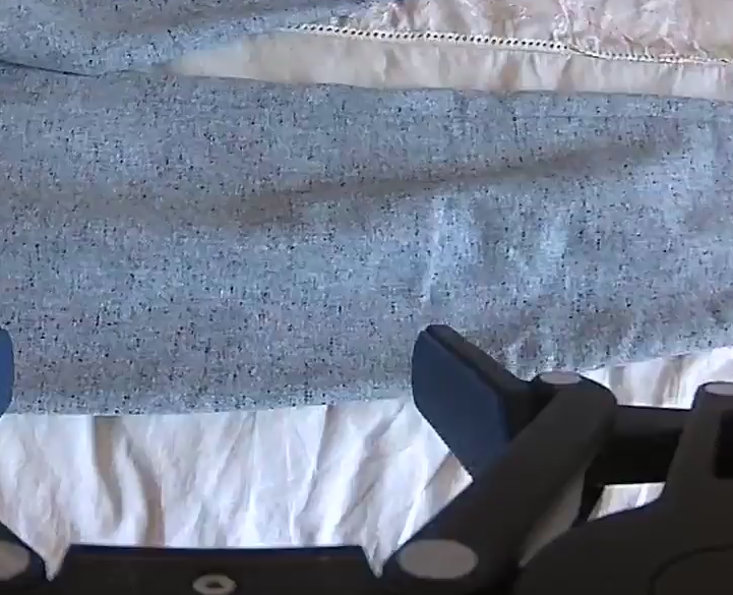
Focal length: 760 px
Q1. Is the separation between the pants near (169, 228) and the camera under 18 inches?
A1. Yes

Q2. Estimate how far the pants near (169, 228) lies from the spot at pixel (177, 282) in the physical scene. In inches, please.
A2. 1.0 inches

Q3. From the camera, how far is the spot at pixel (723, 485) (inches)?
A3. 3.1 inches

Q4. Based on this photo, what's the distance between the spot at pixel (125, 515) and the spot at pixel (431, 87) (inches)?
A4. 10.0 inches

Q5. Looking at this photo, what's the depth of the spot at pixel (177, 282) (inches)?
A5. 13.4 inches

Q6. Tell me how far into the scene the spot at pixel (37, 28) sits, measured from the camera. In inches, please.
A6. 13.4 inches

Q7. Report the depth value at the spot at pixel (35, 98). In inches, please.
A7. 13.8 inches

